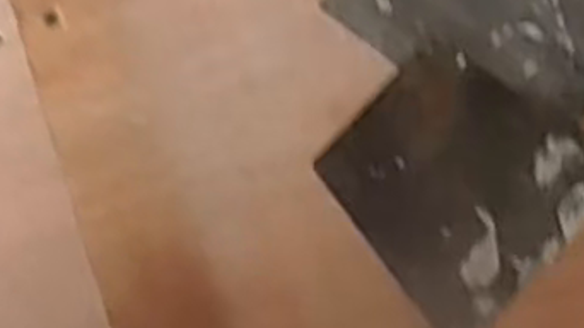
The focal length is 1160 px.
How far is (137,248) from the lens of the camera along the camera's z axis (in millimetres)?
490

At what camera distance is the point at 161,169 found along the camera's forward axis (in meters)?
0.490

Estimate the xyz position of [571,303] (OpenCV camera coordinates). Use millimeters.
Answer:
(114, 57, 486)

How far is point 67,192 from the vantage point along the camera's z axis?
0.489 meters

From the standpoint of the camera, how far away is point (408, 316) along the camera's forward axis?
19.11 inches

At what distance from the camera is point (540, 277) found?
0.485 m

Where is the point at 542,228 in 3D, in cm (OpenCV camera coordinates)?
(10.2, 2.6, 48.5)

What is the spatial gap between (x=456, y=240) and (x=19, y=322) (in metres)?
0.187

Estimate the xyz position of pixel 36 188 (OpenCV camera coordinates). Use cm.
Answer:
(-10.9, 1.1, 49.0)

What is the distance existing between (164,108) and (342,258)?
98 mm

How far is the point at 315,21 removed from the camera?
0.490 metres

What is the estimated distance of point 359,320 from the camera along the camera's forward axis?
48.7cm

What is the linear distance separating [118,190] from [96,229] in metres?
0.019

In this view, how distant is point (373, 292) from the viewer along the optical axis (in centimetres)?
48.7

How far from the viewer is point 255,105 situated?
0.490m

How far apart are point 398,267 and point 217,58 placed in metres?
0.116

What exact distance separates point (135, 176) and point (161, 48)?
2.19 inches

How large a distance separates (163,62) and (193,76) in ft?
0.047
